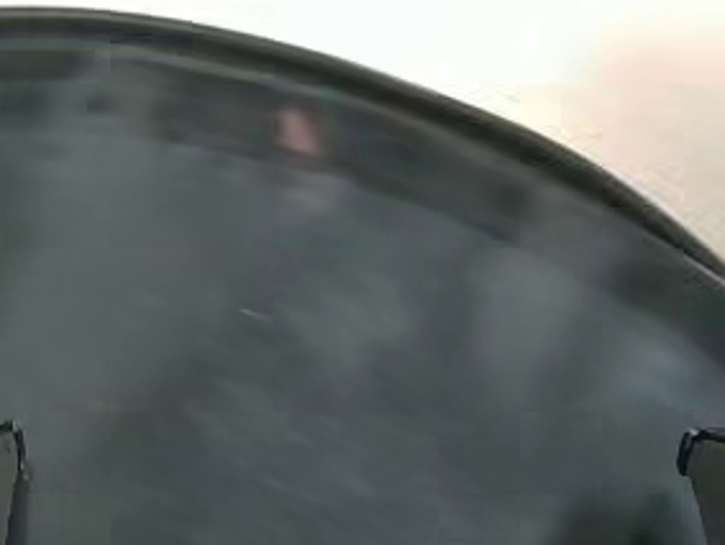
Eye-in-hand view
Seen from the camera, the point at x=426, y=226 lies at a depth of 5.6 inches.
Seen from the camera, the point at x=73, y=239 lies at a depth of 5.2 inches.
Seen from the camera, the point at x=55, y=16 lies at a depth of 6.2 inches.
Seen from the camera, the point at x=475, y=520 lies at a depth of 4.3 inches.
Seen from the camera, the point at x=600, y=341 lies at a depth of 5.1 inches.
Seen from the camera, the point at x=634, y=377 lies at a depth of 5.0 inches.
